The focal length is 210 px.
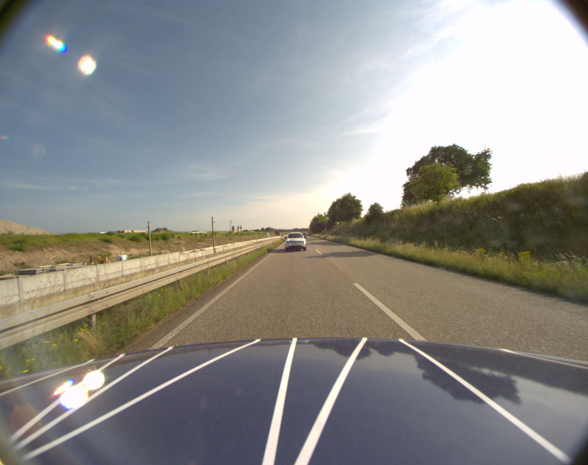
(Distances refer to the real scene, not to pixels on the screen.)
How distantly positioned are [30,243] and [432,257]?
61953 millimetres

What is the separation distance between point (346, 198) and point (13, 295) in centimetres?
4513

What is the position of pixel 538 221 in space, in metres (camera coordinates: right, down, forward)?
(10.62, -0.57, 9.02)

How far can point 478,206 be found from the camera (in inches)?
543

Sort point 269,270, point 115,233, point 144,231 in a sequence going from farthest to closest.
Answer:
point 144,231, point 115,233, point 269,270

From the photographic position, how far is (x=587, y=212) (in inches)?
320

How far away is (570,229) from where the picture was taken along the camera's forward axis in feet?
24.9

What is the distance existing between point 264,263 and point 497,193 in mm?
15962

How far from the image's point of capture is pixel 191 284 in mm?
5685

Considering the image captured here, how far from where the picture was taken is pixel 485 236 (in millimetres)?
10622

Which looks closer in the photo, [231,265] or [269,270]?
[231,265]

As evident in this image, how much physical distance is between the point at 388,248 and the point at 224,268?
10312 millimetres

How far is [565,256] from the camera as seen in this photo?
23.0 feet

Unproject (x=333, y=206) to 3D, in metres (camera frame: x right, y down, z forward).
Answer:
(10.99, -8.22, 59.45)

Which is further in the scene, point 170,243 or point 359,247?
point 170,243

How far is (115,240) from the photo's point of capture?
53840mm

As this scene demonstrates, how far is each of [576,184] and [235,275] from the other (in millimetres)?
15855

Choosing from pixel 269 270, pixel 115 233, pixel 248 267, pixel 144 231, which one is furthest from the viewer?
pixel 144 231

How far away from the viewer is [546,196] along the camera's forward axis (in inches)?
394

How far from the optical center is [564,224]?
7.93 metres

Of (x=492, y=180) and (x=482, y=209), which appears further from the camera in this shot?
(x=492, y=180)

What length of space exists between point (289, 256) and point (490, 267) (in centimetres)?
1041

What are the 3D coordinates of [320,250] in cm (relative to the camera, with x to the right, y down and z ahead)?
(211, 133, 1742)
